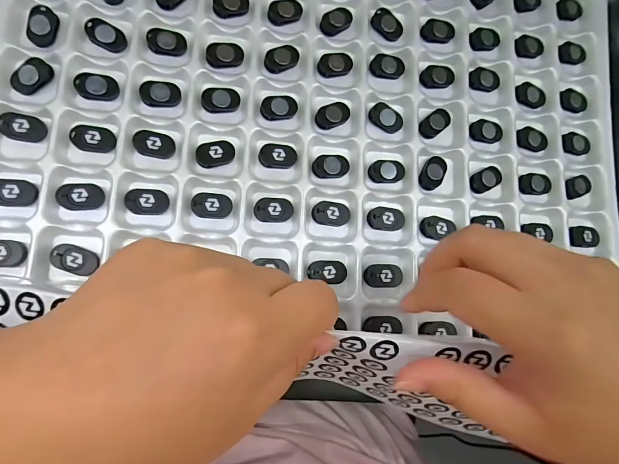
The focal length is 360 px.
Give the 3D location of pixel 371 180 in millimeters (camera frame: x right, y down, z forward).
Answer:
(50, -42, 295)

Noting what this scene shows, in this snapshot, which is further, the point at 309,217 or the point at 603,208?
the point at 603,208

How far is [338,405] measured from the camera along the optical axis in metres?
0.337

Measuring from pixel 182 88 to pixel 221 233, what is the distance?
11.7 centimetres

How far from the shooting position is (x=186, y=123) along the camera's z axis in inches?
10.51

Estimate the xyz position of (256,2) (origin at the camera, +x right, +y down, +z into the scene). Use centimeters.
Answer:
(-4.3, -18.5, 29.1)

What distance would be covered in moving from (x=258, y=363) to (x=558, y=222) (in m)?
0.303

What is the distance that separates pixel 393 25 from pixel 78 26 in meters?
0.247

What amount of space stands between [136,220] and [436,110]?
25.3 centimetres

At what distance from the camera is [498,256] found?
0.521 ft

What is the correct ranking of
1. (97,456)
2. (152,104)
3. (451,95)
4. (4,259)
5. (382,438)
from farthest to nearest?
(382,438) → (451,95) → (152,104) → (4,259) → (97,456)

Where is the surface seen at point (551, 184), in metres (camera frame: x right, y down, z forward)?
(0.209, -0.041, 0.312)

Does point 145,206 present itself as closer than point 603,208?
Yes

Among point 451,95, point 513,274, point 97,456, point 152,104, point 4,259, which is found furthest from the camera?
point 451,95

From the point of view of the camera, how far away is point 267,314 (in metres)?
0.117

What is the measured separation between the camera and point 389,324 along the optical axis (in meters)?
0.271

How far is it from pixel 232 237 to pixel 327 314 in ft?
0.455

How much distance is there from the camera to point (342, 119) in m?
0.295

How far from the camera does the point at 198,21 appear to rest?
10.99 inches

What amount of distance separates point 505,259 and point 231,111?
0.728ft

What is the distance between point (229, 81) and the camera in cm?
28.5

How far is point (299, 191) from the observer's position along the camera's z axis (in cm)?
27.4

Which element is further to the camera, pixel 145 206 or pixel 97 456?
pixel 145 206
